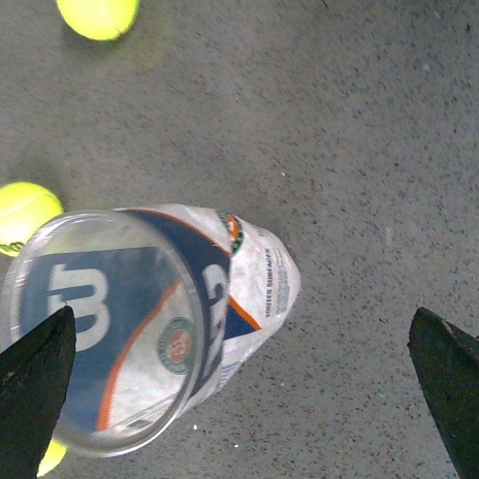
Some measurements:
Operator: Is the printed tennis ball at (19, 206) on the left or right of the gripper as seen in the photo?
A: right
B: left
Robot: B
Operator: The printed tennis ball at (19, 206) — how far ahead of the fingertips along the approach axis?
A: 510mm
B: 240mm
Robot: B
